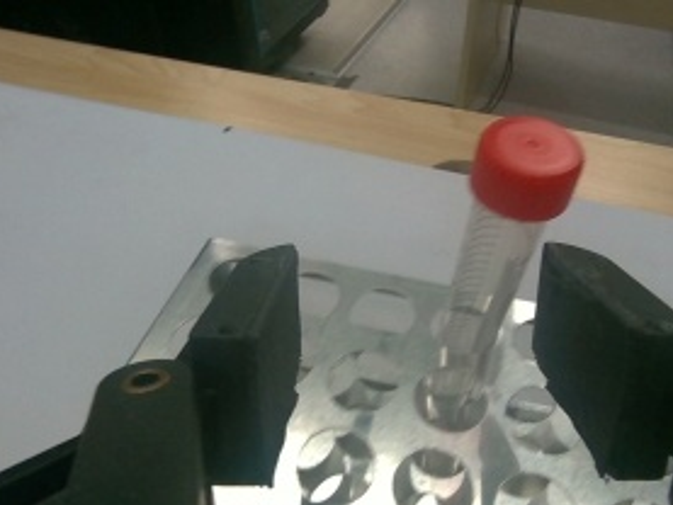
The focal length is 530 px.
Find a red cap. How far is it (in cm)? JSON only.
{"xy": [530, 159], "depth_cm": 10.0}
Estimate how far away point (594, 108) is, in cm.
162.7
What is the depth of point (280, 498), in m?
0.119
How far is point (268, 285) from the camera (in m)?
0.089
